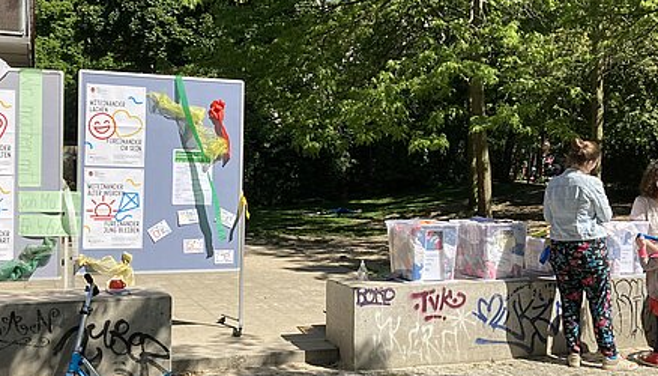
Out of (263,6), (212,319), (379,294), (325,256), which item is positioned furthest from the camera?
(263,6)

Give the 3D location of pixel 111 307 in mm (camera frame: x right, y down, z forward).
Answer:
(-1523, 840, 6101)

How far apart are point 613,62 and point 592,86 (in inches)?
57.1

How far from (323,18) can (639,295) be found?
988 centimetres

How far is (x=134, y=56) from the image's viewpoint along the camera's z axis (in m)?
24.9

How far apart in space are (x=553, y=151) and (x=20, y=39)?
17.9m

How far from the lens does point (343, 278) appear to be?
7.34 metres

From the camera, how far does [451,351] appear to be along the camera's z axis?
7.01m

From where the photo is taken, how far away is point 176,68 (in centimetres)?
2433

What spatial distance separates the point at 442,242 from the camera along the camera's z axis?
7139 millimetres

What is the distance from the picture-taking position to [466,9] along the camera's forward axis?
48.0 feet

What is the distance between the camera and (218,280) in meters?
11.2

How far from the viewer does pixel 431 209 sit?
2485cm

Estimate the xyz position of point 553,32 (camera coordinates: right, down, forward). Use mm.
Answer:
(4131, -2859, 15607)

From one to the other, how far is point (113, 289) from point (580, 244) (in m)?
3.68

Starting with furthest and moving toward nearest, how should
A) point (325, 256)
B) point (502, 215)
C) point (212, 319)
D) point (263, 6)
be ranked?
1. point (502, 215)
2. point (263, 6)
3. point (325, 256)
4. point (212, 319)

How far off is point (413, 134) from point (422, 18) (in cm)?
213

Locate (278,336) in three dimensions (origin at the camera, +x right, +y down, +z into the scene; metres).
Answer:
(-0.44, 1.32, 7.65)

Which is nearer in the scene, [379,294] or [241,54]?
[379,294]

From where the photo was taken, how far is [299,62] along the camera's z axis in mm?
15998

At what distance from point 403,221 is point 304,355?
1.43 metres

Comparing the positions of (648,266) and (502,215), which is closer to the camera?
(648,266)

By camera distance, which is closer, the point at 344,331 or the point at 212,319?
the point at 344,331
